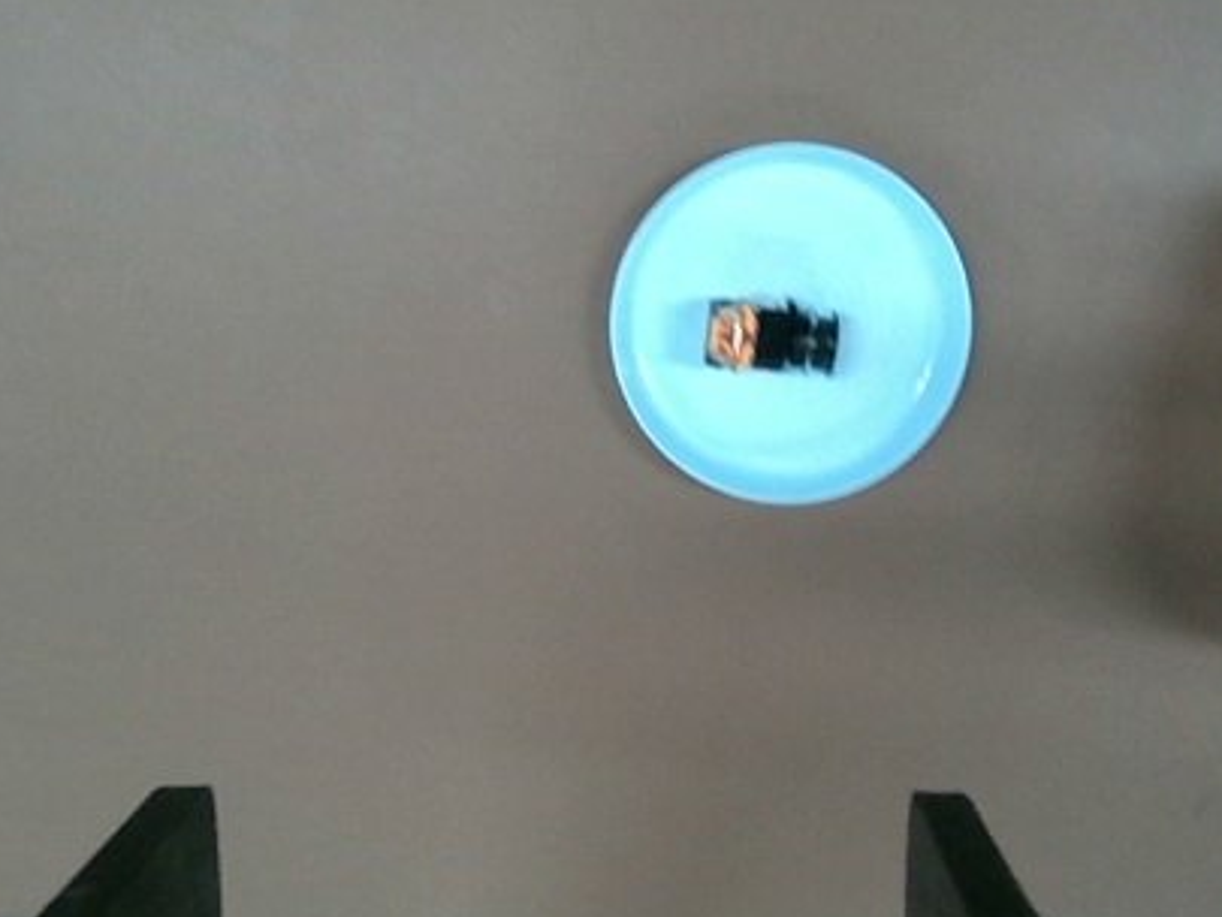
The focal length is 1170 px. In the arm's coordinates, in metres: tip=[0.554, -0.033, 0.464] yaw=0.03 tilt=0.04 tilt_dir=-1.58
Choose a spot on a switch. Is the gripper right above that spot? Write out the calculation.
Switch: at (776, 339)
Going straight down, the gripper lands at: (619, 415)
Offset right in the image ~ 0.080 m
Offset up in the image ~ 0.043 m
Image right, in the arm's axes = (cos(yaw), sin(yaw)) = (cos(0.03), sin(0.03)) = (1.000, 0.030)
Image up, in the arm's axes = (-sin(yaw), cos(yaw)) = (-0.030, 1.000)
Move = offset right * image right + offset up * image up = 0.080 * (1.000, 0.030) + 0.043 * (-0.030, 1.000) = (0.079, 0.045) m
Goal = tip + move = (0.554, -0.033) + (0.079, 0.045) = (0.633, 0.012) m
Length of the move = sqrt(0.079**2 + 0.045**2) = 0.091 m
Lined up (within 0.02 m)? 0.091 >= 0.02, so no
